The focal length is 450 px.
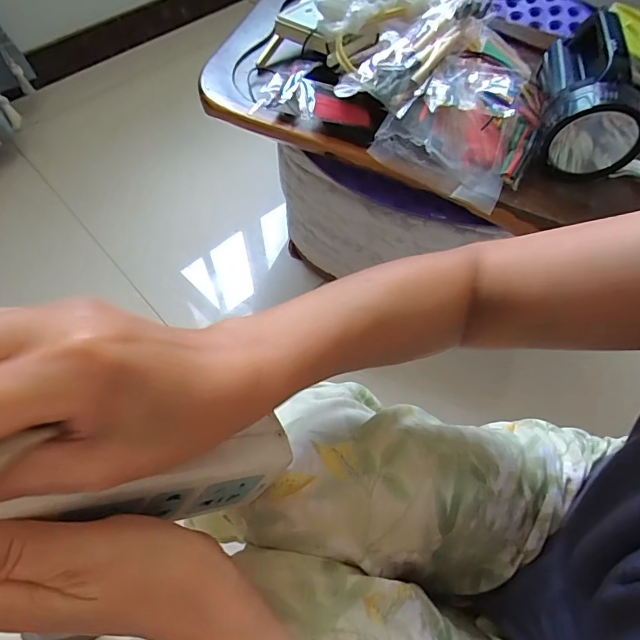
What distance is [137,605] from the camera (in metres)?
0.173

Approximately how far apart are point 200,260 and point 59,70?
0.990 metres

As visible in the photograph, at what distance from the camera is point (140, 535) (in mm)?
180

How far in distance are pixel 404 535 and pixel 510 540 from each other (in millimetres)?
123

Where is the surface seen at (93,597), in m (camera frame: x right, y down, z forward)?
(-0.083, 0.101, 0.166)

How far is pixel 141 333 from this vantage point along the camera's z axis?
0.164m

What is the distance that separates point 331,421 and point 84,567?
180 mm

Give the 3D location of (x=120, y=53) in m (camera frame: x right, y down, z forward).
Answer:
(-0.549, -0.733, 1.234)

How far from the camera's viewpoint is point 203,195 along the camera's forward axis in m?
1.860

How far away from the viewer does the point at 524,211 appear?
0.547 metres

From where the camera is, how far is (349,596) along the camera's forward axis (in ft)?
0.884

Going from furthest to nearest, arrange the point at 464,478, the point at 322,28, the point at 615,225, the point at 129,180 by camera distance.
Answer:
1. the point at 129,180
2. the point at 322,28
3. the point at 464,478
4. the point at 615,225

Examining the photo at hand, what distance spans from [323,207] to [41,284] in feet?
2.816

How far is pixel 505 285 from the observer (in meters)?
0.297

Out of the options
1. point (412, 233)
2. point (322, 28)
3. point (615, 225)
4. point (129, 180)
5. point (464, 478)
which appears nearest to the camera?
point (615, 225)

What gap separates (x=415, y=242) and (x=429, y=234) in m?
0.022

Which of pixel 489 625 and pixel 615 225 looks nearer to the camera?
pixel 615 225

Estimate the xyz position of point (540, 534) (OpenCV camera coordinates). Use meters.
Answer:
(0.180, 0.175, 0.372)

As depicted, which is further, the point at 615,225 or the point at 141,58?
the point at 141,58

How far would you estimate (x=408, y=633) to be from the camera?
0.283 m

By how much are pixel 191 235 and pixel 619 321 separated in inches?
75.91

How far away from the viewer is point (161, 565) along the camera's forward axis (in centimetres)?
17.8

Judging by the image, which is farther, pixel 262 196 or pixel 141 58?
pixel 262 196
